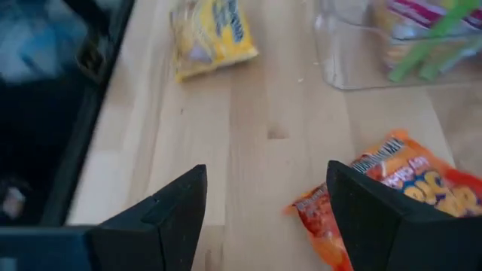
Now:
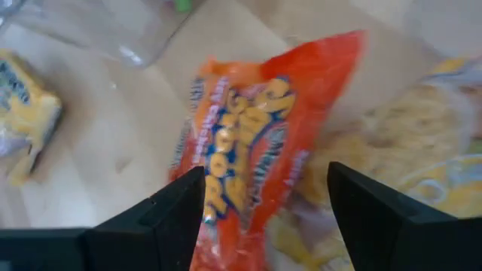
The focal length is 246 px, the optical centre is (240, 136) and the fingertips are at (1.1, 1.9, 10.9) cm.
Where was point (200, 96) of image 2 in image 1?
[394, 152]
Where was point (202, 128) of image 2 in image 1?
[393, 174]
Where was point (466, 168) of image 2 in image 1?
out of view
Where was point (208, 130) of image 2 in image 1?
[399, 179]
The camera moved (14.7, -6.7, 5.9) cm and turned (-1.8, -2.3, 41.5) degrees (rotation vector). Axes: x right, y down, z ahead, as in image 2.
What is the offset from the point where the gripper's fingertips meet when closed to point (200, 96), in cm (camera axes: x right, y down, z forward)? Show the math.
Match in image 1: (394, 152)
Lens distortion: small
Without the rotation = (394, 152) rotated by (1.8, 2.3, -41.5) degrees = (376, 32)
Parallax in x = 376 - 200 = 176 px
Pixels from centre = 376 - 240 = 136 px
Depth = (focal length * move right - pixels from centre * move ahead) / parallax = (246 * 14.7 - 136 * 5.9) / 176 = (3616.2 - 802.4) / 176 = 2813.8 / 176 = 16.0 cm
Right of the camera = (x - centre x) * depth / focal length = (200 - 240) * 16.0 / 246 = -2.6 cm
Down from the camera = (y - centre y) * depth / focal length = (96 - 136) * 16.0 / 246 = -2.6 cm
From the fingertips = (right, down, depth) - fingertips = (-2.6, -2.6, 16.0) - (1.1, 1.9, 10.9) = (-3.7, -4.5, 5.1) cm
Between the fingers? no
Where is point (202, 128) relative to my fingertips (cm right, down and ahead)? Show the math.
Match in image 1: (393, 174)
Lens distortion: small
Without the rotation = (393, 174) rotated by (1.8, 2.3, -41.5) degrees = (390, 50)
Parallax in x = 390 - 202 = 188 px
Pixels from centre = 390 - 240 = 150 px
Depth = (focal length * move right - pixels from centre * move ahead) / parallax = (246 * 14.7 - 150 * 5.9) / 188 = (3616.2 - 885) / 188 = 2731.2 / 188 = 14.5 cm
Right of the camera = (x - centre x) * depth / focal length = (202 - 240) * 14.5 / 246 = -2.2 cm
Down from the camera = (y - centre y) * depth / focal length = (128 - 136) * 14.5 / 246 = -0.5 cm
From the fingertips = (right, down, depth) - fingertips = (-2.2, -0.5, 14.5) - (1.1, 1.9, 10.9) = (-3.3, -2.4, 3.6) cm
Between the fingers? no
